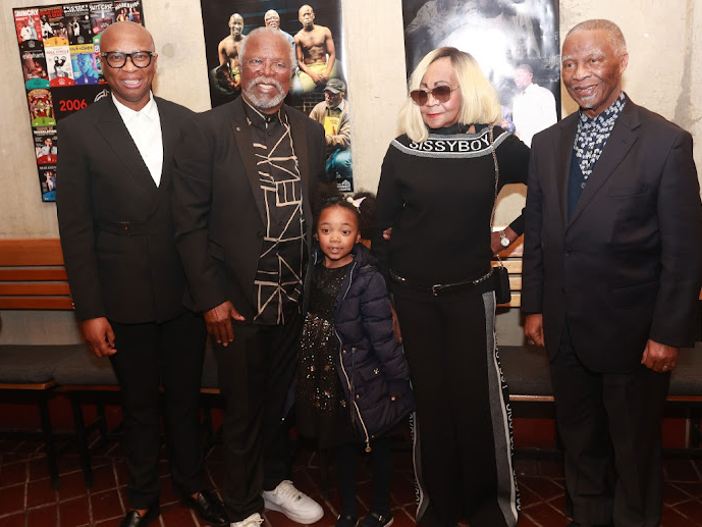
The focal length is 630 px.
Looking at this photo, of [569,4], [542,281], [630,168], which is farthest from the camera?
[569,4]

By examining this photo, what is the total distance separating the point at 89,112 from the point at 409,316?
169 centimetres

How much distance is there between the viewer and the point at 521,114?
3.53 meters

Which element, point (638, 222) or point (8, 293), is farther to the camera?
point (8, 293)

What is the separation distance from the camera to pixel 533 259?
8.80 feet

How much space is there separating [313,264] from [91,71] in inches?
83.8

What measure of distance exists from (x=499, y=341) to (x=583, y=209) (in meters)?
1.67

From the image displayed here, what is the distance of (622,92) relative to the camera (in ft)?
7.87

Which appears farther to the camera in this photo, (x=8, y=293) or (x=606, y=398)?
(x=8, y=293)

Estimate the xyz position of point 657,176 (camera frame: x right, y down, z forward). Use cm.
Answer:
(110, -31, 224)

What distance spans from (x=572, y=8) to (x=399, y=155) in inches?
59.3

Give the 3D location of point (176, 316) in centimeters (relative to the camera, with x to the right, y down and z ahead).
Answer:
(-81, 25, 293)

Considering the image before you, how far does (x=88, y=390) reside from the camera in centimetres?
361

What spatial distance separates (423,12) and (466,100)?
46.1 inches

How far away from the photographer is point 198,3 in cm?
375

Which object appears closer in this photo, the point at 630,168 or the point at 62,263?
the point at 630,168

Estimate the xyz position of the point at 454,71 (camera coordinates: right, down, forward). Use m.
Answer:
(0.43, -0.78, 2.57)

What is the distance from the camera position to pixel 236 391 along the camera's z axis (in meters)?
2.81

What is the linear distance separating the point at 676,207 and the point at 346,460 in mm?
1793

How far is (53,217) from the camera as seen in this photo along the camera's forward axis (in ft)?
13.7

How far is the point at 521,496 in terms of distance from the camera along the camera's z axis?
3239mm

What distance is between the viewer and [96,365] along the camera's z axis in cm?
355

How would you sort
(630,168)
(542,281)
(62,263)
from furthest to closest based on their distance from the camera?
(62,263) > (542,281) > (630,168)
